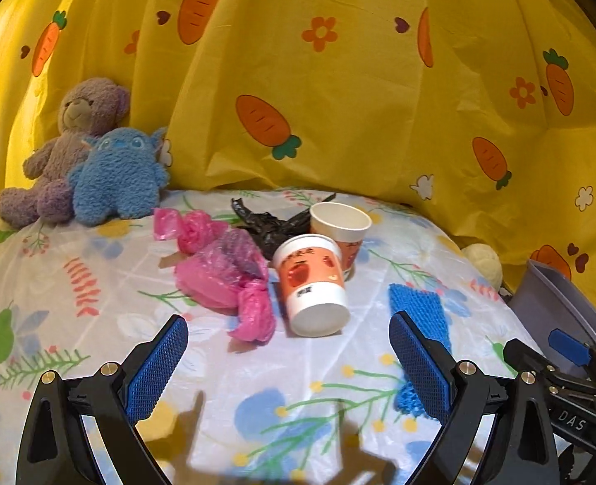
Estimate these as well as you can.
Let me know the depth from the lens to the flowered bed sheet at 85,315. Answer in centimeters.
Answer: 18.1
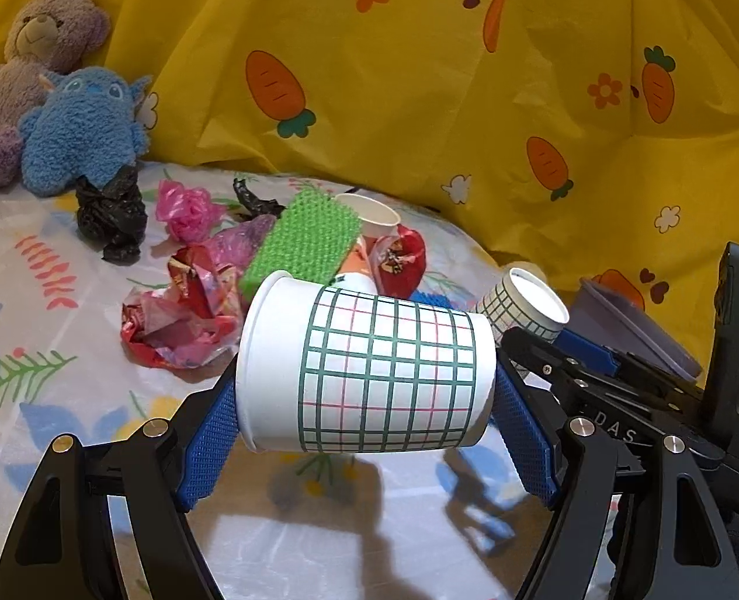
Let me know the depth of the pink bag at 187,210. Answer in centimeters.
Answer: 29.4
